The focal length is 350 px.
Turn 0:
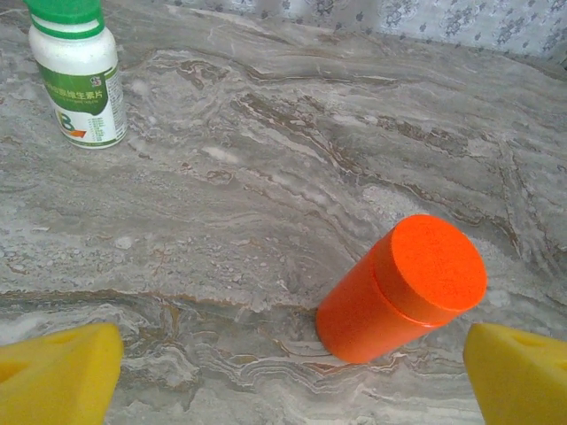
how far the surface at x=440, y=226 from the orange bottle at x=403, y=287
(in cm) ~4.3 centimetres
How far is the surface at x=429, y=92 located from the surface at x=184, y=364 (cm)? ~44.4 centimetres
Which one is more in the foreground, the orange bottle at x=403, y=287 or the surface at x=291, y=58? the orange bottle at x=403, y=287
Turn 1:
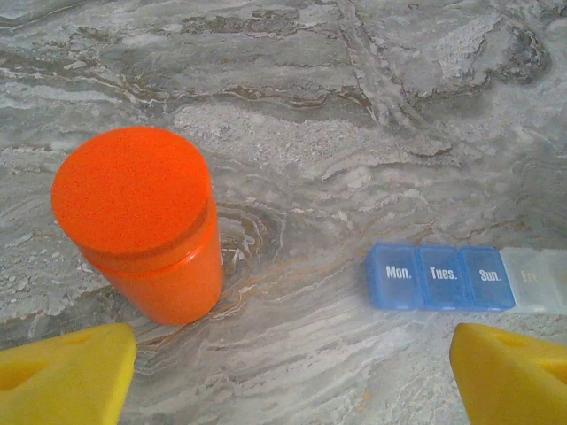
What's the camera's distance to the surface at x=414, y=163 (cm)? ~27.8 centimetres
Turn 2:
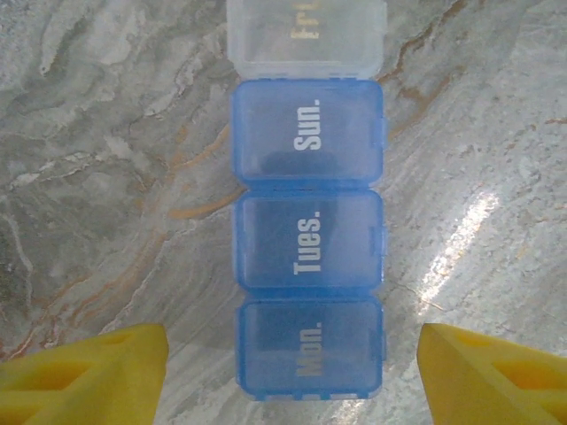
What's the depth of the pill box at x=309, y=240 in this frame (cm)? ~9.3 centimetres
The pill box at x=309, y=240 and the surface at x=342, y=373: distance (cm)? ~3.8 centimetres
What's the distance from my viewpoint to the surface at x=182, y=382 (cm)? ~11.6 centimetres
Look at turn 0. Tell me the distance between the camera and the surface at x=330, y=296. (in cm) ~22.3 centimetres
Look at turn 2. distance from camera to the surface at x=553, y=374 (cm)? ~6.6 centimetres
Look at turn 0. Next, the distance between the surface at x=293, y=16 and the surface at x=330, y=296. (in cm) ~43.1 centimetres
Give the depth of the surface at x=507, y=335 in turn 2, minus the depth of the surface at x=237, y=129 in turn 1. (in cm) -15.7 centimetres
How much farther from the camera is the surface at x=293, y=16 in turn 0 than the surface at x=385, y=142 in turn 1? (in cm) 20.8 centimetres
